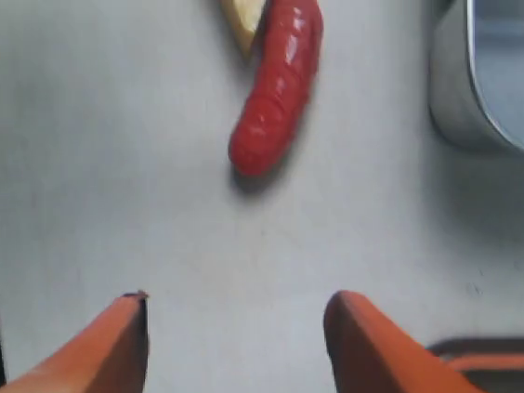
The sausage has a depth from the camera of 8 inches.
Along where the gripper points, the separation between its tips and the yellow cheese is 5 inches.
